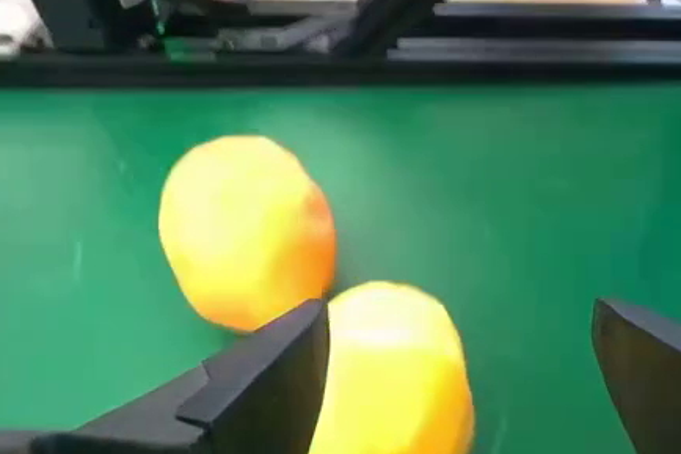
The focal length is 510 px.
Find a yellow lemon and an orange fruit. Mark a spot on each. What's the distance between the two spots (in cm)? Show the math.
Yellow lemon: at (396, 401), depth ≈ 12.1 cm
Orange fruit: at (245, 252), depth ≈ 15.1 cm
Gap across the image ≈ 5.8 cm
Depth gap = 15.1 - 12.1 = 3.0 cm
Straight-line distance = √(gap across the image² + depth gap²) = √(5.8² + 3.0²) = 6.5 cm
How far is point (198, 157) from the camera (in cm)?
16.2
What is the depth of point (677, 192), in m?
0.237
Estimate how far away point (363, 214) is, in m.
0.220
